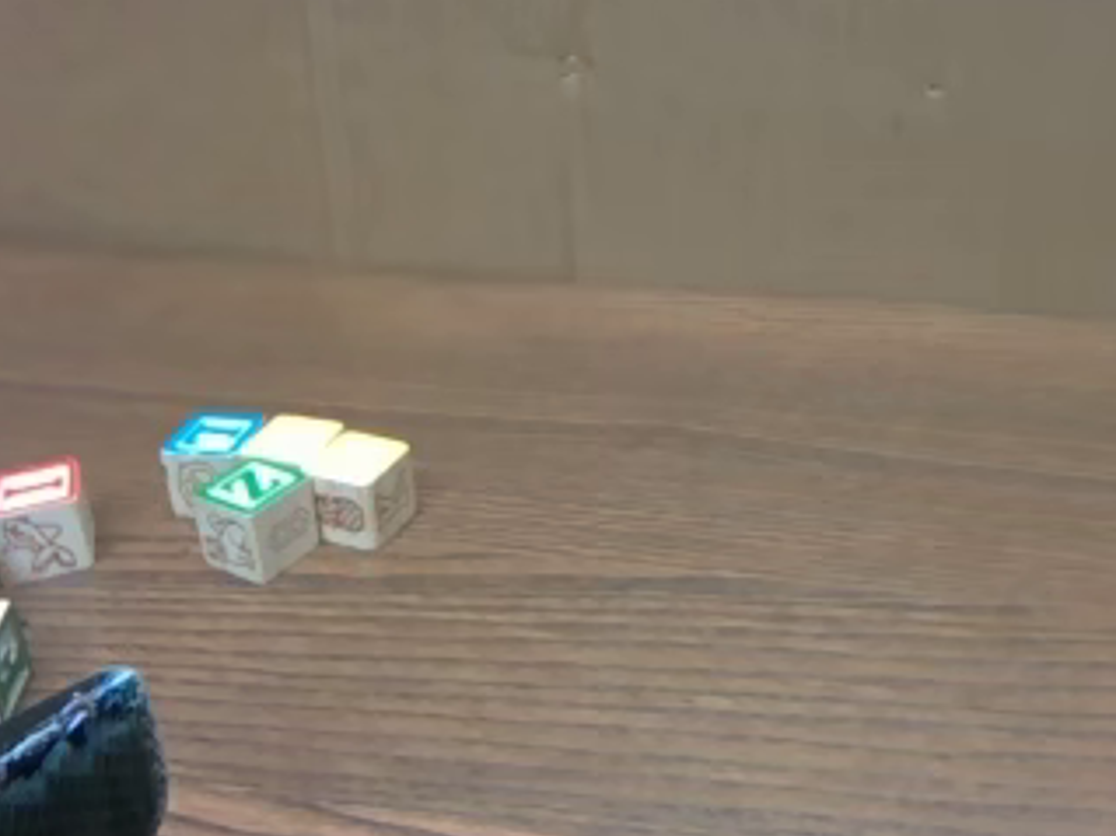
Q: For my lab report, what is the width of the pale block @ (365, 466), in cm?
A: That'd be about 3.5 centimeters.
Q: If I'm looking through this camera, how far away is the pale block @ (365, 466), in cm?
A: It's roughly 41.8 centimeters from the lens.
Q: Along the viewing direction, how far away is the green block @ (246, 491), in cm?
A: The depth is 40.2 centimeters.
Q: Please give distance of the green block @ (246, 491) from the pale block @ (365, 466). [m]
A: My estimate is 0.042 meters.
